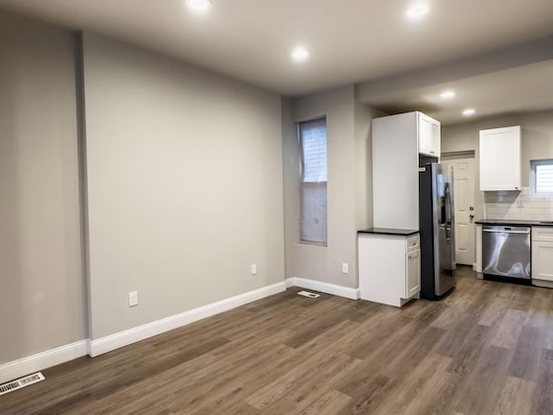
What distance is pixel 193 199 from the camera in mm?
3525

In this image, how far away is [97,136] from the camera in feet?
9.10

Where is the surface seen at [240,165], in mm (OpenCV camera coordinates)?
(-447, -520, 4051)

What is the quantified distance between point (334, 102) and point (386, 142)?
2.86 ft

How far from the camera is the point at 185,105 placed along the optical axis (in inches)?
135

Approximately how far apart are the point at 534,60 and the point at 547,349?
2.56m

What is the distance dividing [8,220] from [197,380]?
6.02 feet

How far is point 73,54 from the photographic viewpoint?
274 cm

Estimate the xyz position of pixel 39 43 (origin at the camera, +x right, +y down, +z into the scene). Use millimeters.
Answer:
(-1865, -1290, 2560)

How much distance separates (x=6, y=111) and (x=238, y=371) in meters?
2.60

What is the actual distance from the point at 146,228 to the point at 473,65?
12.0 feet

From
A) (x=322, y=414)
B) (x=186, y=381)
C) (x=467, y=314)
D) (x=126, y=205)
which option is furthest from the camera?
(x=467, y=314)

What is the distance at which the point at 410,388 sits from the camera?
90.6 inches

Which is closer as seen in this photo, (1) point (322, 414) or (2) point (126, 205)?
(1) point (322, 414)

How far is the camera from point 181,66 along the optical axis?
134 inches

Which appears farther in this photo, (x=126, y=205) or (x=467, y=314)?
(x=467, y=314)

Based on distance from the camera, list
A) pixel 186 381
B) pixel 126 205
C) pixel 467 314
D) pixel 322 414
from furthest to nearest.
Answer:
pixel 467 314
pixel 126 205
pixel 186 381
pixel 322 414

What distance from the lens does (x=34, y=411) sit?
206 centimetres

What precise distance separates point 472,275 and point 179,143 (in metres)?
4.96

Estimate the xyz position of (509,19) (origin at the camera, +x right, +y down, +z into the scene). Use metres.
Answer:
(1.86, -1.51, 2.68)

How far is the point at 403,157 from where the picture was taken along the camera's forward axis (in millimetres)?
4279

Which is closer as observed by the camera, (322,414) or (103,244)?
(322,414)

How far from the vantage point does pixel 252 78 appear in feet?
13.0
